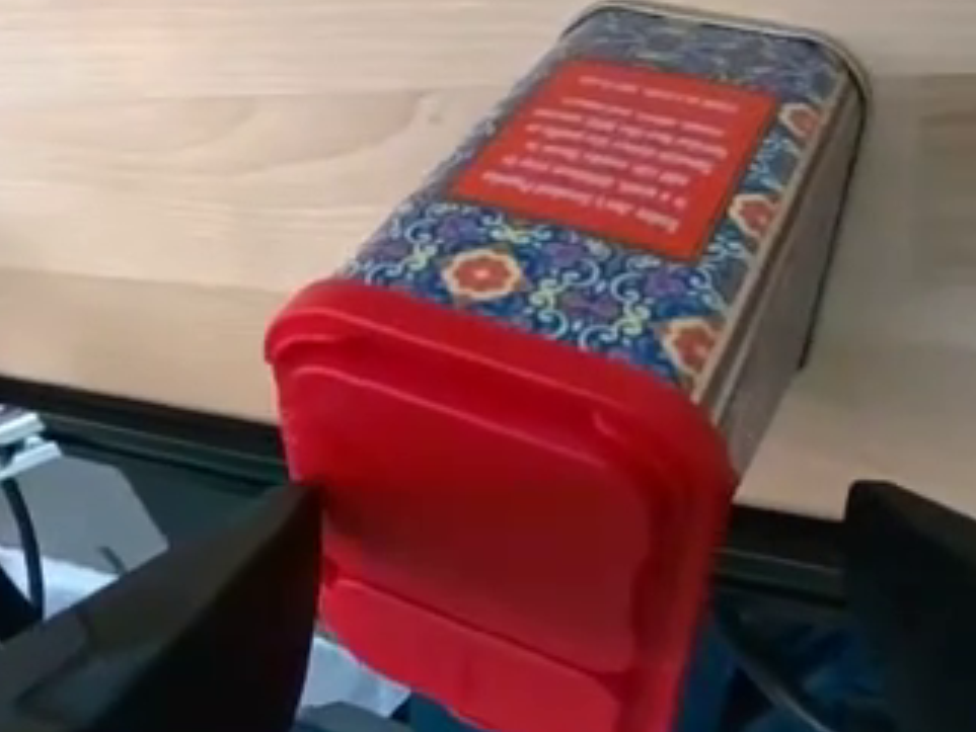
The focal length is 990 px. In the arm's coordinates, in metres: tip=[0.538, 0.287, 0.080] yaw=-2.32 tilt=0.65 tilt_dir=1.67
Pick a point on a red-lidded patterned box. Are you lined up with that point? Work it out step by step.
Red-lidded patterned box: at (570, 384)
Going straight down, the gripper lands at: (603, 517)
Gap right in the image ≈ -0.002 m
Gap up in the image ≈ 0.029 m
Image right, in the arm's axes = (cos(yaw), sin(yaw)) = (cos(-2.32), sin(-2.32)) = (-0.681, -0.732)
Image up, in the arm's axes = (-sin(yaw), cos(yaw)) = (0.732, -0.681)
Move = gap right × image right + gap up × image up = -0.002 × (-0.681, -0.732) + 0.029 × (0.732, -0.681) = (0.023, -0.018) m
Goal = tip + move = (0.538, 0.287) + (0.023, -0.018) = (0.561, 0.269) m
Length of the move = √(0.023² + (-0.018)²) = 0.029 m
Lined up (within 0.02 m)? 0.029 ≥ 0.02, so no
